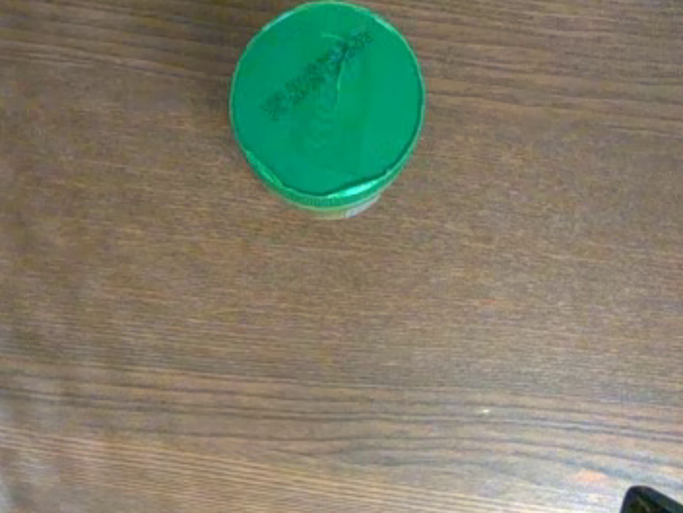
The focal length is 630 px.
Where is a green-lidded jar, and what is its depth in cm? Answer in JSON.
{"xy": [328, 86], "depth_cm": 21.0}
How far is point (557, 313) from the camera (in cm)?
29.6
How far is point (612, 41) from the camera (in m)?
0.289
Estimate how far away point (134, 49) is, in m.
0.297
